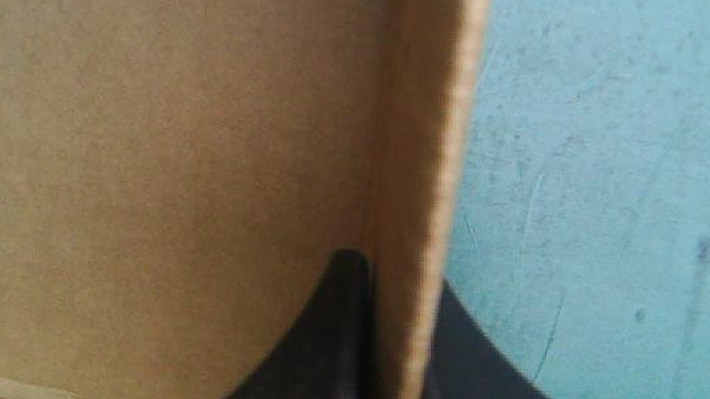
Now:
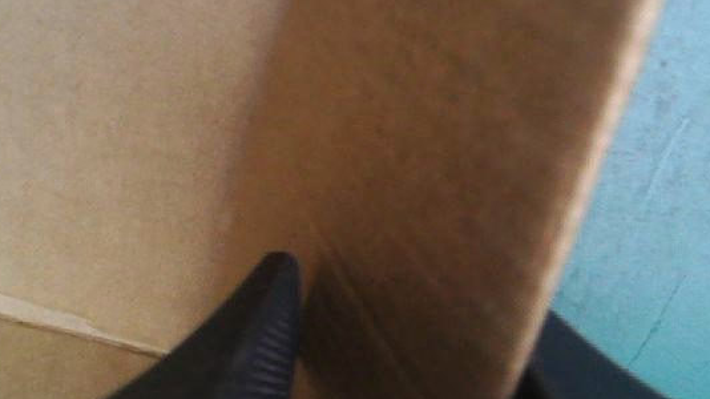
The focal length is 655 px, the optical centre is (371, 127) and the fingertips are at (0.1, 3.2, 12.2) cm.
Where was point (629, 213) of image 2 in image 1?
[514, 248]
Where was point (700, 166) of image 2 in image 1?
[558, 207]
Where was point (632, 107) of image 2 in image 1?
[500, 170]
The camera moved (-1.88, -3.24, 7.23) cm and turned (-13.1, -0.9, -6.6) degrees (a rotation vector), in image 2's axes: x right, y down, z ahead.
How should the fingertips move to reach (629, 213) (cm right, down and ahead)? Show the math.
Match in image 1: (514, 248)
Lens distortion: small
Without the rotation = (514, 248) rotated by (13.1, 0.9, 6.6) degrees = (516, 113)
Parallax in x = 516 - 629 = -113 px
Pixels from centre = 516 - 371 = 145 px
Depth = (focal length * move right - pixels from centre * move ahead) / parallax = (655 * (-1.88) - 145 * 7.23) / (-113) = (-1231.4 - 1048.35) / (-113) = -2279.75 / (-113) = 20.2 cm
Right of the camera = (x - centre x) * depth / focal length = (629 - 371) * 20.2 / 655 = 8.0 cm
Down from the camera = (y - centre y) * depth / focal length = (213 - 127) * 20.2 / 655 = 2.7 cm
From the fingertips = (right, down, depth) - fingertips = (8.0, 2.7, 20.2) - (0.1, 3.2, 12.2) = (7.9, -0.5, 8.0) cm
Is that point where the fingertips would close? no
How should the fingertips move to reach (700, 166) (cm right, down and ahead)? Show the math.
Match in image 1: (558, 207)
Lens distortion: small
Without the rotation = (558, 207) rotated by (13.1, 0.9, 6.6) degrees = (566, 79)
Parallax in x = 566 - 700 = -134 px
Pixels from centre = 566 - 371 = 195 px
Depth = (focal length * move right - pixels from centre * move ahead) / parallax = (655 * (-1.88) - 195 * 7.23) / (-134) = (-1231.4 - 1409.85) / (-134) = -2641.25 / (-134) = 19.7 cm
Right of the camera = (x - centre x) * depth / focal length = (700 - 371) * 19.7 / 655 = 9.9 cm
Down from the camera = (y - centre y) * depth / focal length = (166 - 127) * 19.7 / 655 = 1.2 cm
From the fingertips = (right, down, depth) - fingertips = (9.9, 1.2, 19.7) - (0.1, 3.2, 12.2) = (9.8, -2.0, 7.5) cm
Is that point where the fingertips would close? no
